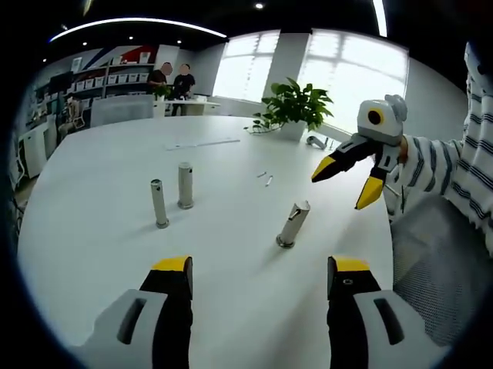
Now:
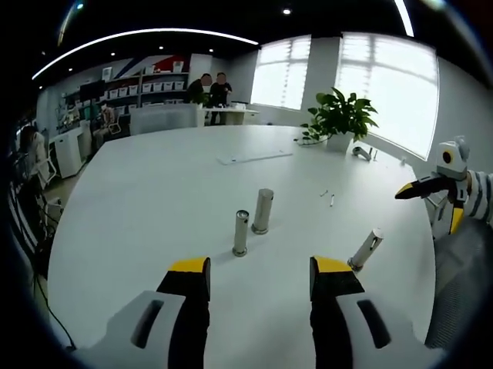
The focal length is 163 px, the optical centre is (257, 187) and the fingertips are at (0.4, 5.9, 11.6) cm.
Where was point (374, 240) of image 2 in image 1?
[296, 211]
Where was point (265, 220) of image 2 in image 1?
[188, 194]
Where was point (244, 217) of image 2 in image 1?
[156, 184]
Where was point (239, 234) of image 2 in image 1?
[156, 203]
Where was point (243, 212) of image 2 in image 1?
[156, 181]
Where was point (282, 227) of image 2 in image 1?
[209, 204]
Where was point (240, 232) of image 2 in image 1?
[157, 201]
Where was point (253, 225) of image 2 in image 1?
[179, 201]
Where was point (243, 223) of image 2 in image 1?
[157, 191]
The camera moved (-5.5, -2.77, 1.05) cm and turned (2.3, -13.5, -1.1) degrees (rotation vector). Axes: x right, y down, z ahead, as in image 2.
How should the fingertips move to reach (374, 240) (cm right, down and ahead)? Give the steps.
Same point in image 1: (296, 211)
Lens distortion: too large to triangulate
Estimated depth ≈ 14.7 cm
Right of the camera ≈ 13.7 cm
Down from the camera ≈ 6.2 cm
From the fingertips = (right, down, depth) − fingertips = (13.7, 6.2, 14.7) − (0.4, 5.9, 11.6) = (13.3, 0.3, 3.1) cm
Between the fingers? no
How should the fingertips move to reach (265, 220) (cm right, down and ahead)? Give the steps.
Same point in image 1: (188, 194)
Lens distortion: too large to triangulate
Estimated depth ≈ 21.9 cm
Right of the camera = (x − centre x) × depth / focal length = (265 − 257) × 21.9 / 163 = 1.1 cm
Down from the camera = (y − centre y) × depth / focal length = (220 − 187) × 21.9 / 163 = 4.4 cm
From the fingertips = (right, down, depth) − fingertips = (1.1, 4.4, 21.9) − (0.4, 5.9, 11.6) = (0.7, -1.5, 10.3) cm
Between the fingers? no
